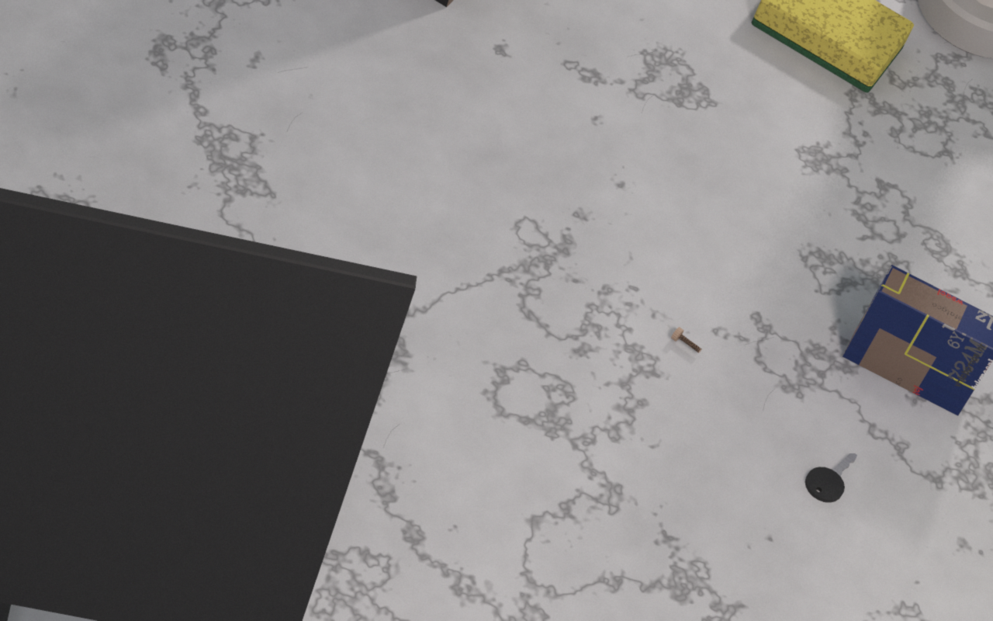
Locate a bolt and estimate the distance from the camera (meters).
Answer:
(684,339), 1.790 meters

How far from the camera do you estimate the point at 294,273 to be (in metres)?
1.22

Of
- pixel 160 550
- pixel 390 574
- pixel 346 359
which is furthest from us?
pixel 390 574

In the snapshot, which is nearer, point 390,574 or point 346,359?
point 346,359

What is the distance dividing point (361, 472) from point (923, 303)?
1.310ft

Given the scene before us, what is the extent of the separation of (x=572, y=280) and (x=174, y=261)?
2.026 feet

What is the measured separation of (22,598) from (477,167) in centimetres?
53.8

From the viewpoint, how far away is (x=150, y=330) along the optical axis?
1.26m

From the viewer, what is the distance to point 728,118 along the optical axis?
76.48 inches

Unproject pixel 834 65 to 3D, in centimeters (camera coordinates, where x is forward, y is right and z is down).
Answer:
(199.3, 25.4, -18.4)

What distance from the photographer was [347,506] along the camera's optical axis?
5.401ft

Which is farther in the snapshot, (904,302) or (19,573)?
(904,302)

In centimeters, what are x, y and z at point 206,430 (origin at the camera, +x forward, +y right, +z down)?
(132.0, -14.4, 6.0)

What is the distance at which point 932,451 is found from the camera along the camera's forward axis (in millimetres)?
1789

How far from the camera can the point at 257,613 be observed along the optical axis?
56.82 inches

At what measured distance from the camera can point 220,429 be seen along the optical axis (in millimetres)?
1319

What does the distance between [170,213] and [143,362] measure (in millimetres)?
488

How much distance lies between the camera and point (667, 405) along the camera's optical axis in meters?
1.76

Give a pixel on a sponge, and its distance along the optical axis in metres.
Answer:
[838, 35], 1.986 metres
